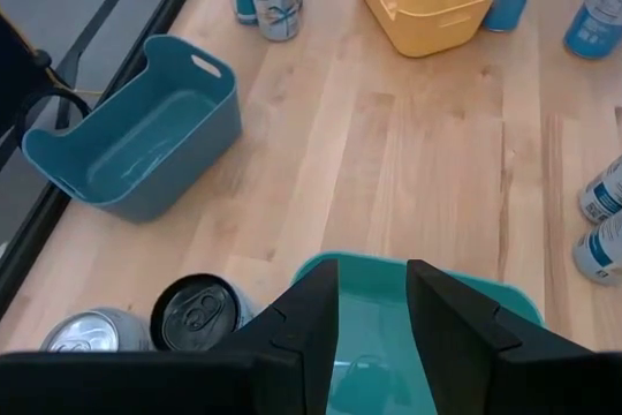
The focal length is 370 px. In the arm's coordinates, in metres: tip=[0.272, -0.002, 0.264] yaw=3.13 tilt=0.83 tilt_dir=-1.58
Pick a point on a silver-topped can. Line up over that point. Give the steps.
Silver-topped can: at (103, 329)
Where the gripper would land: (358, 364)
Offset right in the picture ≈ -0.180 m
Offset up in the picture ≈ 0.012 m
Picture right, in the arm's axes = (cos(yaw), sin(yaw)) = (cos(3.13), sin(3.13)) = (-1.000, 0.012)
Picture up, in the arm's axes = (-sin(yaw), cos(yaw)) = (-0.012, -1.000)
Move = offset right × picture right + offset up × picture up = -0.180 × (-1.000, 0.012) + 0.012 × (-0.012, -1.000) = (0.180, -0.014) m
New position = tip + move = (0.272, -0.002) + (0.180, -0.014) = (0.452, -0.016) m
Distance to move = √(0.180² + (-0.014)²) = 0.181 m
Lined up already (within 0.02 m)? 0.181 ≥ 0.02, so no
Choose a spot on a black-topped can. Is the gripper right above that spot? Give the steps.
Black-topped can: at (202, 310)
Where the gripper would land: (358, 364)
Offset right in the picture ≈ -0.099 m
Offset up in the picture ≈ 0.017 m
Picture right, in the arm's axes = (cos(yaw), sin(yaw)) = (cos(3.13), sin(3.13)) = (-1.000, 0.012)
Picture up, in the arm's axes = (-sin(yaw), cos(yaw)) = (-0.012, -1.000)
Move = offset right × picture right + offset up × picture up = -0.099 × (-1.000, 0.012) + 0.017 × (-0.012, -1.000) = (0.099, -0.018) m
New position = tip + move = (0.272, -0.002) + (0.099, -0.018) = (0.371, -0.020) m
Distance to move = √(0.099² + (-0.018)²) = 0.101 m
Lined up (within 0.02 m)? 0.101 ≥ 0.02, so no
